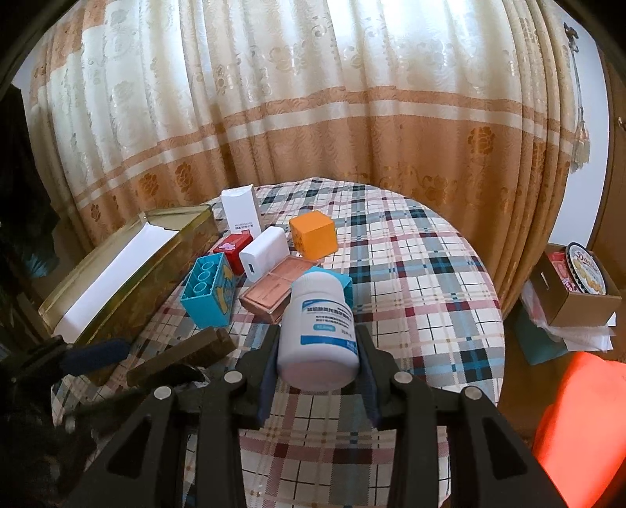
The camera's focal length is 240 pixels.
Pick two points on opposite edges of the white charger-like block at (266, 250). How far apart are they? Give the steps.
Real span ~ 5.7 cm
Edges: (244, 269), (286, 235)
Apparent span = sqrt((286 - 244)**2 + (269 - 235)**2) = 54 px
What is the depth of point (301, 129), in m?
0.441
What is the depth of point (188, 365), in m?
0.146
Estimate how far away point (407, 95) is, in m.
0.415
